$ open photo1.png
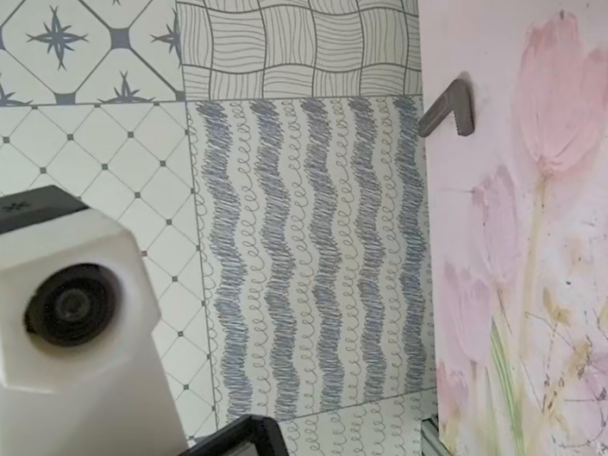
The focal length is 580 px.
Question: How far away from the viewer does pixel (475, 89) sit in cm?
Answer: About 51.8 cm.

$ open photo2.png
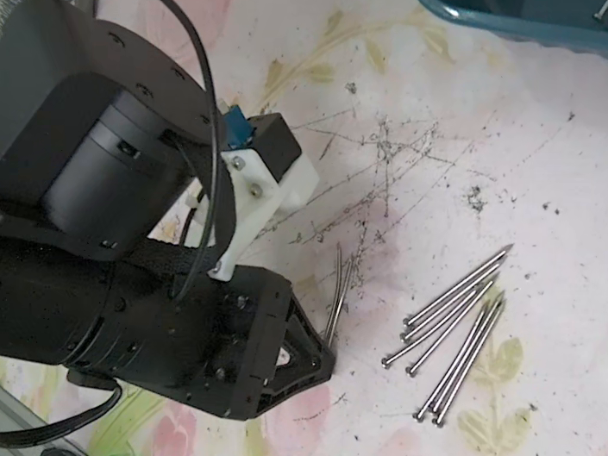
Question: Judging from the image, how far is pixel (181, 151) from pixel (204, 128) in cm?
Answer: About 1.7 cm.

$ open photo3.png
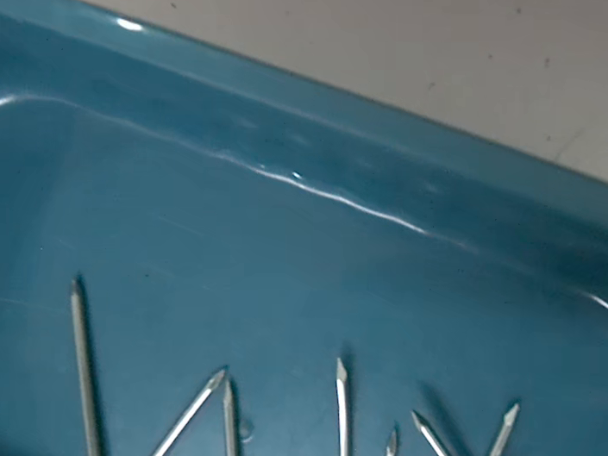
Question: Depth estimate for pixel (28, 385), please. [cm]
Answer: About 17.9 cm.

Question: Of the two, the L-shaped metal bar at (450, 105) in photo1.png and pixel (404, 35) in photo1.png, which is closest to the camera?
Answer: The L-shaped metal bar at (450, 105) in photo1.png.

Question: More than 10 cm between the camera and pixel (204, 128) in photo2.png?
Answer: Yes.

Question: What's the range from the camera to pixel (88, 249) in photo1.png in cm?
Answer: About 13.8 cm.

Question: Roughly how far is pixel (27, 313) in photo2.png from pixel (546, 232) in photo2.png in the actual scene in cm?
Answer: About 22.8 cm.

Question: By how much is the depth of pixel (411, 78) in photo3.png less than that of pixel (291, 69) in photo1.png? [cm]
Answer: 51.0 cm.

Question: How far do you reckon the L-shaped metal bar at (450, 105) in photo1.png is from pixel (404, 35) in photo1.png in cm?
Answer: About 16.1 cm.

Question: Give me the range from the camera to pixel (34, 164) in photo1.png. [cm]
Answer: About 62.5 cm.

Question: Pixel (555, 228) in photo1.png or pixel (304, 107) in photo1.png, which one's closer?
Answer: Pixel (555, 228) in photo1.png.

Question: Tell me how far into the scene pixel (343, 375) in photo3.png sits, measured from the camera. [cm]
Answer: About 15.2 cm.

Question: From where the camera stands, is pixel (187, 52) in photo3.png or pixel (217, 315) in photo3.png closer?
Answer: Pixel (187, 52) in photo3.png.

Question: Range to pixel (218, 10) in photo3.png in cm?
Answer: About 16.3 cm.

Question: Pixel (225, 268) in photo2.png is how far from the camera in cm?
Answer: About 29.8 cm.

